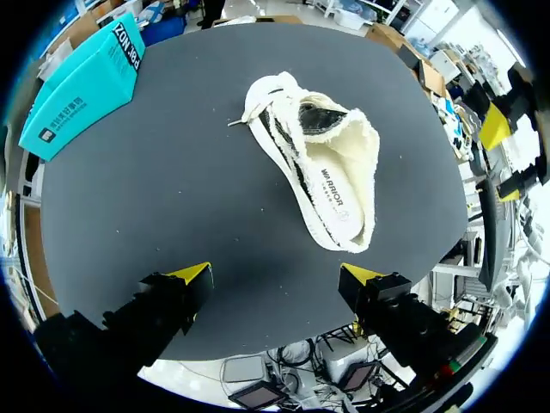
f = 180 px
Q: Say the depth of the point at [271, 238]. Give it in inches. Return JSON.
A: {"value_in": 8.9}
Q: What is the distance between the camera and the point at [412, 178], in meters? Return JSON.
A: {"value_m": 0.279}
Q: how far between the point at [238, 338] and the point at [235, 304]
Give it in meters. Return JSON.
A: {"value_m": 0.059}
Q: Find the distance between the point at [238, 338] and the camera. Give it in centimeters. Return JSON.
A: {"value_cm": 19.7}
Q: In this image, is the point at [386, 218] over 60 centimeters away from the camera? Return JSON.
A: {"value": false}
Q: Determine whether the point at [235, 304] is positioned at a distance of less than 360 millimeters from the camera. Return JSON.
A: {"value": true}
